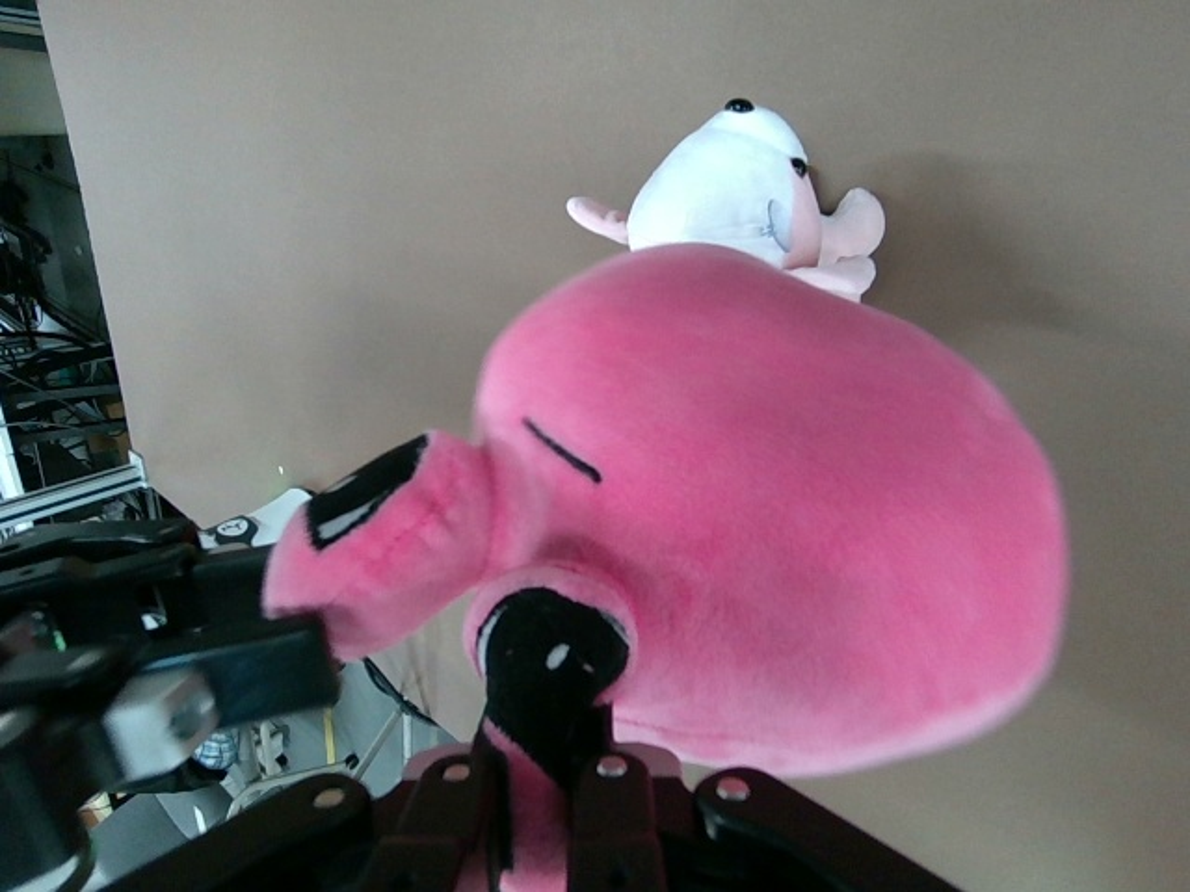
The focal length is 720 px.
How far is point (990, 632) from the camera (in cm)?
14.3
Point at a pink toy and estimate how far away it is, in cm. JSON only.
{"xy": [729, 469], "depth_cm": 14.4}
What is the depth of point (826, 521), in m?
0.143
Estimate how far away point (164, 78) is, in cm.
95.9
